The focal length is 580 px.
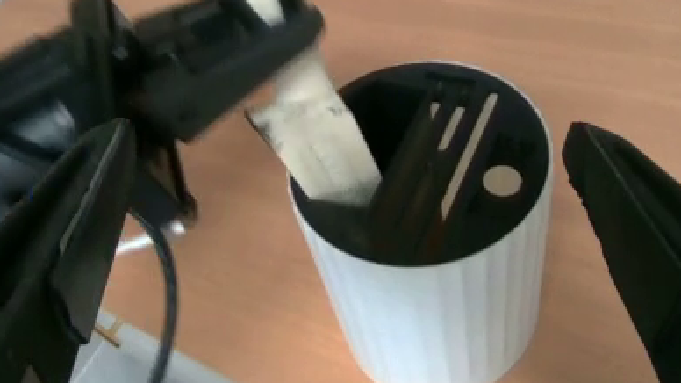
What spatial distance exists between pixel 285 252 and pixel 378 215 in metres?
0.254

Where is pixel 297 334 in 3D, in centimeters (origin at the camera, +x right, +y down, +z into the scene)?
(-3.9, 12.4, 50.8)

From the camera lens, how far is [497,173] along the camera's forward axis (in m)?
0.331

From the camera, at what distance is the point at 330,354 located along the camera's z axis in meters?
0.491

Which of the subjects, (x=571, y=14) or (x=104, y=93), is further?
(x=571, y=14)

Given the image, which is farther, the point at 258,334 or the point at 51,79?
the point at 258,334

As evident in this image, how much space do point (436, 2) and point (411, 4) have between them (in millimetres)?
32

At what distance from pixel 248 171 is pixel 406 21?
0.929 feet

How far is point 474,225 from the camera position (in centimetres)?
31.6

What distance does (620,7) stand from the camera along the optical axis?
2.127 feet

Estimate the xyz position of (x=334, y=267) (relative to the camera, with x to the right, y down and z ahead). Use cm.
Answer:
(-0.4, 4.3, 33.5)

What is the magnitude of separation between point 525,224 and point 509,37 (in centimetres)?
42.2

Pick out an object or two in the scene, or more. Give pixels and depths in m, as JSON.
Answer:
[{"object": "holder", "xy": [429, 320], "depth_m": 0.344}]

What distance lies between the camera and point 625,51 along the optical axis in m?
0.620

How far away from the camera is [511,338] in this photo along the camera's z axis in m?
0.400

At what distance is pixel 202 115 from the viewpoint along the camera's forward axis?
245 mm

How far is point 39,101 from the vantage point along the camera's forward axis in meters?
0.232

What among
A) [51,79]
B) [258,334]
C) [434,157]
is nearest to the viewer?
[51,79]
